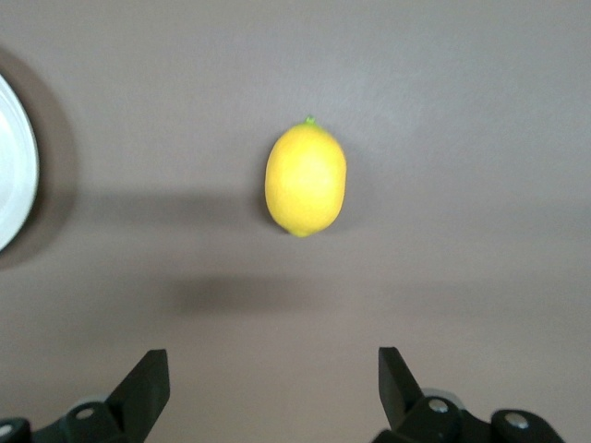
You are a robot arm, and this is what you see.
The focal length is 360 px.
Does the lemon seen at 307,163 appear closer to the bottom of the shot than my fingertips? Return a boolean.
false
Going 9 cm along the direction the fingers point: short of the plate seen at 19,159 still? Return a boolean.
true
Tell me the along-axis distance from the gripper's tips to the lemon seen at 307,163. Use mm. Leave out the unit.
99
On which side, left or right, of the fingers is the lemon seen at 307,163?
right
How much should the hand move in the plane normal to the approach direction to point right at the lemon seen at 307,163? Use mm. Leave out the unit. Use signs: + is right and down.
[18, -91]
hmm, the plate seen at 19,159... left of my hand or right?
left
